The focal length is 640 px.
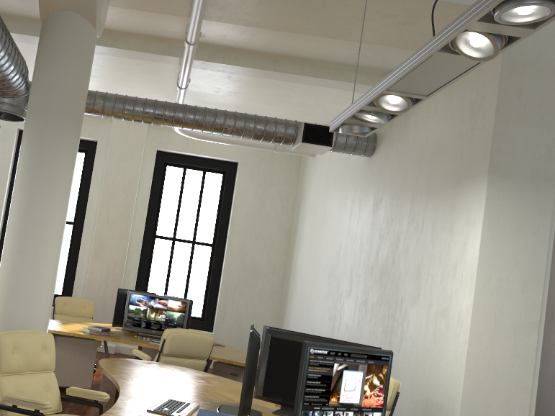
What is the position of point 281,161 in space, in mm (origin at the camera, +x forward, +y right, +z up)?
(12571, 59, 883)

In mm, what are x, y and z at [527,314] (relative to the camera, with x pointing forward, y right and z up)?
(5673, 1937, -856)

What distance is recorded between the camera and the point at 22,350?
152 inches

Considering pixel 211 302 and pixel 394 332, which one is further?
pixel 211 302

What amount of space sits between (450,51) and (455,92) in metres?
3.10

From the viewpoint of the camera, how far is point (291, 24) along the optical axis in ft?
21.2

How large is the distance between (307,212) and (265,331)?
7.01 m

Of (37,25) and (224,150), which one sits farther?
(224,150)

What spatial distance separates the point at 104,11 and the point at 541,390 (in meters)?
10.5

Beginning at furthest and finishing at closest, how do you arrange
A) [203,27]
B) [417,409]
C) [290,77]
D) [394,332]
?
[290,77]
[203,27]
[394,332]
[417,409]

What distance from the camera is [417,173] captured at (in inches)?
281

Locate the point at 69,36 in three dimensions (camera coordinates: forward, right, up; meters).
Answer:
(5.43, -1.81, 1.52)

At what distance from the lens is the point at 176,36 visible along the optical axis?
25.5 feet

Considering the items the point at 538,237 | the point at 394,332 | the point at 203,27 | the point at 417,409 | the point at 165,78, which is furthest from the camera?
the point at 165,78

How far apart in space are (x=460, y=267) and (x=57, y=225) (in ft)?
11.4

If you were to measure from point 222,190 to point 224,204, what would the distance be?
1.06 ft

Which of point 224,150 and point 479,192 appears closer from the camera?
point 479,192

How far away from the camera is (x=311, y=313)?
10132mm

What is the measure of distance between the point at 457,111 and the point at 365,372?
3.36 m

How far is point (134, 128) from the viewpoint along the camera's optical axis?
38.8 ft

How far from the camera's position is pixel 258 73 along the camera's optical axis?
8416mm

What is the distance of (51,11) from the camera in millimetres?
5446

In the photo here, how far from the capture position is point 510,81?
19.2ft
